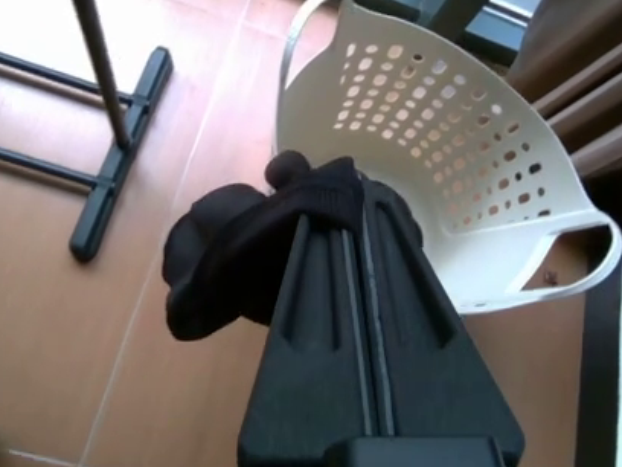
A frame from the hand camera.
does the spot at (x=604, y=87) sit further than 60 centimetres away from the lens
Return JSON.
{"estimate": true}
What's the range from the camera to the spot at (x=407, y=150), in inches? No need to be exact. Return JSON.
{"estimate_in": 34}
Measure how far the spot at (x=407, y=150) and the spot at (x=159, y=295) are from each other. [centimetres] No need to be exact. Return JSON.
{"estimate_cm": 48}
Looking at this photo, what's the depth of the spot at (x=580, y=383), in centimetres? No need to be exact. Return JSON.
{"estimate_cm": 87}
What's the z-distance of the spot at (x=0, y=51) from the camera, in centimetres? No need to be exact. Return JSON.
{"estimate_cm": 83}
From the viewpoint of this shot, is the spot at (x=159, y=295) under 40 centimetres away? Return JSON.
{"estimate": false}
